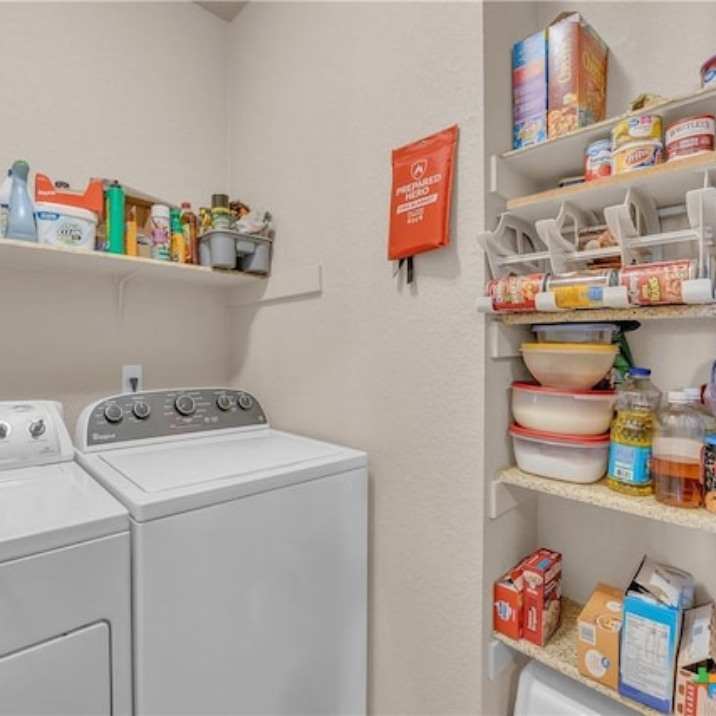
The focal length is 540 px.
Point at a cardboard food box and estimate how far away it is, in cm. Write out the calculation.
Position in the image: (575, 74)
Edges: (572, 131), (575, 12)
Size in the image = sqrt((575 - 572)**2 + (131 - 12)**2) = 119 px
Actual size ~ 25.7 cm
Depth = focal length * actual size / size in the image = 540 * 25.7 / 119 = 116.6 cm
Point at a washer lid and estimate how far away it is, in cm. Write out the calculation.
Position in the image: (213, 470)
Edges: (96, 477), (364, 453)
Size in the image = sqrt((364 - 96)**2 + (477 - 453)**2) = 269 px
Actual size ~ 63.2 cm
Depth = focal length * actual size / size in the image = 540 * 63.2 / 269 = 126.9 cm
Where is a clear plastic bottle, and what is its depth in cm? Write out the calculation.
Position in the image: (632, 433)
Edges: (626, 493), (639, 368)
Size in the image = sqrt((639 - 626)**2 + (493 - 368)**2) = 126 px
Actual size ~ 25.9 cm
Depth = focal length * actual size / size in the image = 540 * 25.9 / 126 = 111.0 cm
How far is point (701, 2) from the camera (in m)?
1.153
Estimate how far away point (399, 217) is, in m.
1.357
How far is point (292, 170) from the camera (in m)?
1.717
